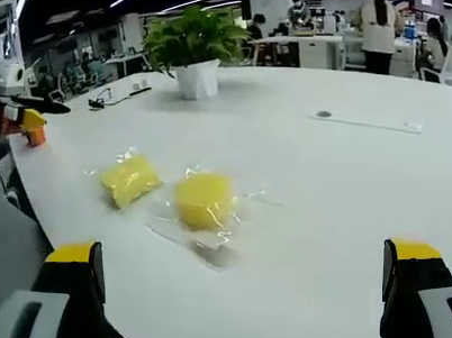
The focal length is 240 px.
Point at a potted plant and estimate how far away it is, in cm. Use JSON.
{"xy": [195, 55], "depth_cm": 73.2}
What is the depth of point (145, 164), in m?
0.385
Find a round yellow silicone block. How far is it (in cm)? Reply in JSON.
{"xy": [202, 195], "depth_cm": 29.7}
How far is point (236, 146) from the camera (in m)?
0.483
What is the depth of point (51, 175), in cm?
45.3
